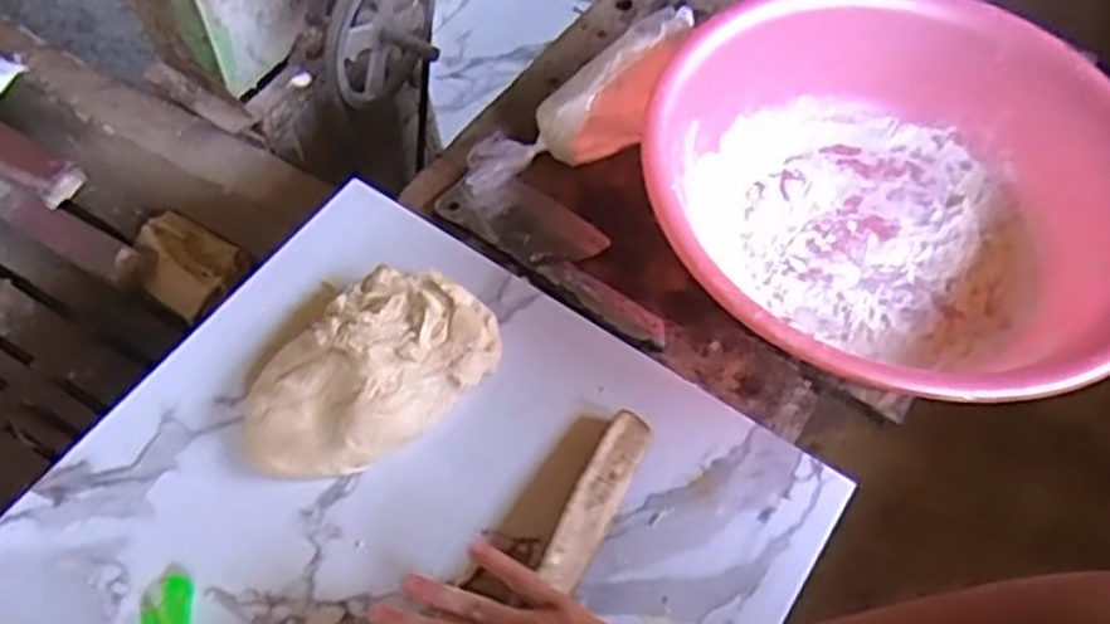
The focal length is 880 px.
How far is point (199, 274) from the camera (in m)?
1.15
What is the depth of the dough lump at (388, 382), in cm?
67.2
